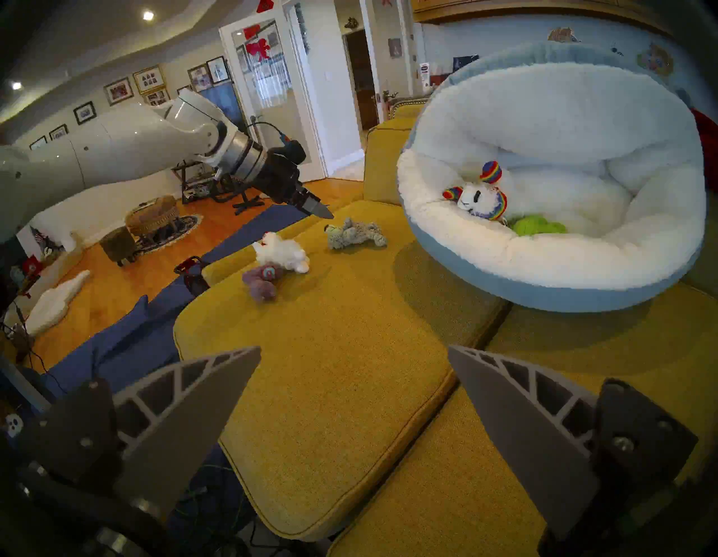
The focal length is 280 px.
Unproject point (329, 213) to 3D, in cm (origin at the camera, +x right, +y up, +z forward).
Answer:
(-5.1, 12.2, 53.6)

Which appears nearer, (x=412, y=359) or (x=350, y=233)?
(x=412, y=359)

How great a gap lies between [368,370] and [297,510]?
0.645ft

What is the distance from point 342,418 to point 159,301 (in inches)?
80.82

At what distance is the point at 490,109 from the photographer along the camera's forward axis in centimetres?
35.7

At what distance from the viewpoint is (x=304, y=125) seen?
10.561 feet

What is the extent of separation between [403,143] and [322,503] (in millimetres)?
878

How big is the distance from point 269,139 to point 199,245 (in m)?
1.775

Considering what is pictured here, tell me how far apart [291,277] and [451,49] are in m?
2.137

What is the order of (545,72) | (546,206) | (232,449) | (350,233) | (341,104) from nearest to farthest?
(545,72) → (232,449) → (546,206) → (350,233) → (341,104)

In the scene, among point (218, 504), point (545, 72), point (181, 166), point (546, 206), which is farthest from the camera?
point (181, 166)

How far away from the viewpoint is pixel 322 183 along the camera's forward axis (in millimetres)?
3410

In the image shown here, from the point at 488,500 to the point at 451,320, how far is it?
0.848ft

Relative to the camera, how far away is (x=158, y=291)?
2.076 metres

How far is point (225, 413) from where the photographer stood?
8.4 centimetres

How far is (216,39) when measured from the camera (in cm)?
330.9

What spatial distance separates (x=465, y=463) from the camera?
0.269 metres

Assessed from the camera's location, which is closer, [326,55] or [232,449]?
[232,449]

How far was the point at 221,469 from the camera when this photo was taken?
0.889 m

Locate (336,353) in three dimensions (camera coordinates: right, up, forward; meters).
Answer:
(-0.028, -0.121, 0.416)

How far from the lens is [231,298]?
23.49 inches

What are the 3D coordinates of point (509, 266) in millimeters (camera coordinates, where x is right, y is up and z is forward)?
(194, 10, 329)

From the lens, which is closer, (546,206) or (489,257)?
(489,257)
